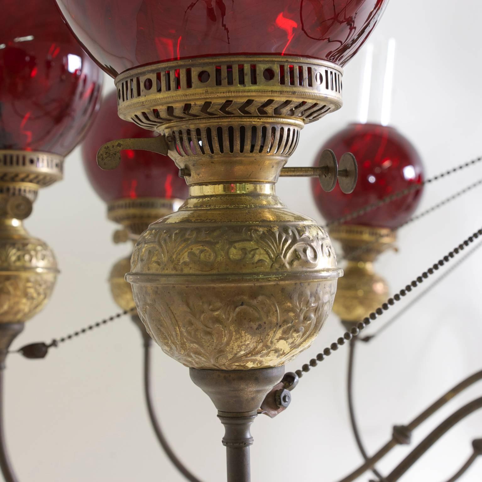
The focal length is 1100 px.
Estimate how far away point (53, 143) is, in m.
0.760
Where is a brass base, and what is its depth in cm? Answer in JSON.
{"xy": [231, 210], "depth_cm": 50.2}
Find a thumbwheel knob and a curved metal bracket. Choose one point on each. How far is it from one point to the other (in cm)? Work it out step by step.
Thumbwheel knob: pixel (327, 170), depth ≈ 54.8 cm
Curved metal bracket: pixel (134, 144), depth ≈ 52.8 cm
Difference across the image ≈ 9.5 cm
Depth difference = 54.8 - 52.8 = 2.0 cm
Total distance = √(difference across the image² + depth difference²) = √(9.5² + 2.0²) = 9.7 cm
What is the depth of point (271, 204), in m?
0.514
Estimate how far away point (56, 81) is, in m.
0.731
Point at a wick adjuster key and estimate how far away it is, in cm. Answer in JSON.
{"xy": [328, 172], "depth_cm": 54.8}
